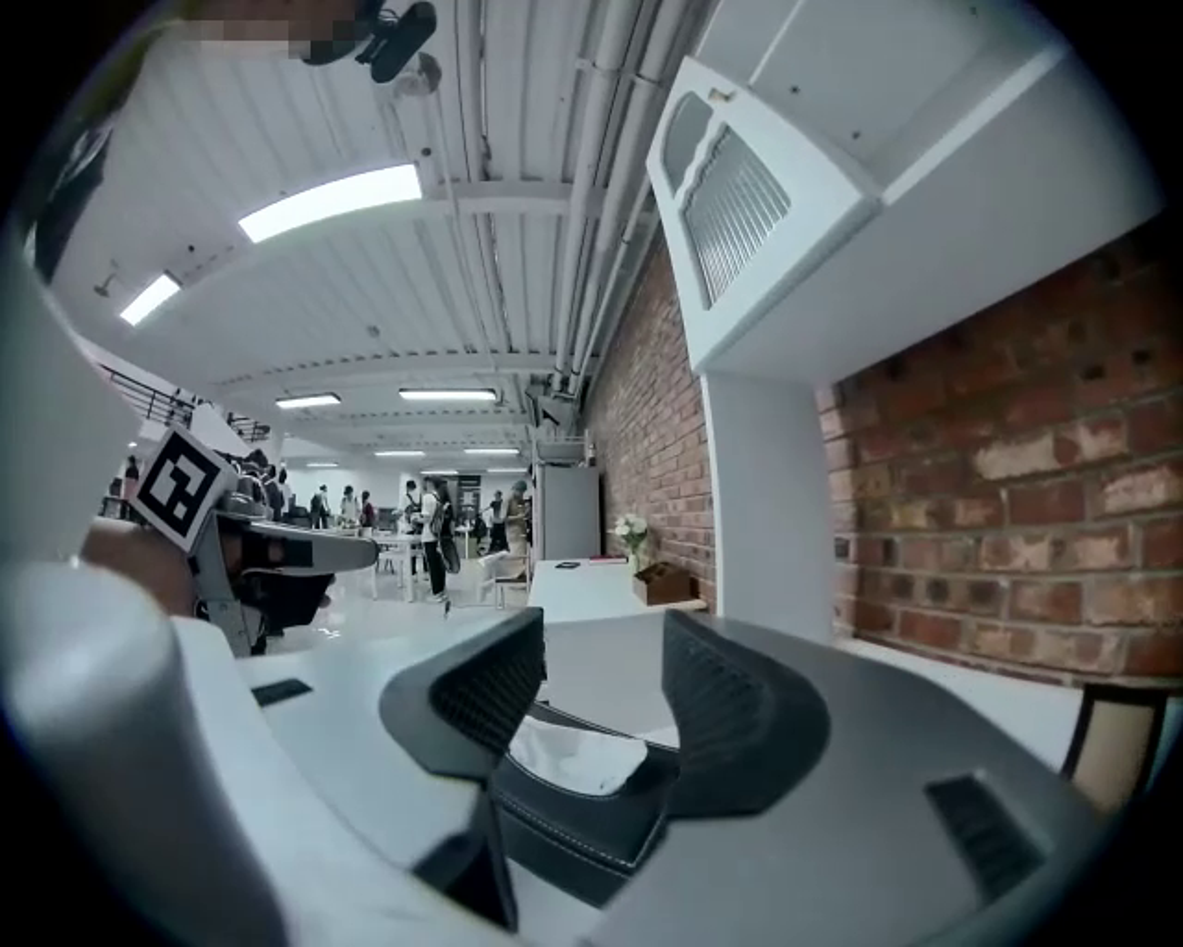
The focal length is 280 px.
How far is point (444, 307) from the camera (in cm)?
208.0
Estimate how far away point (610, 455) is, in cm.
221.2
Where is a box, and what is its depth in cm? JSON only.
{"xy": [662, 583], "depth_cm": 88.9}
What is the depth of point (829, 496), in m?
0.38
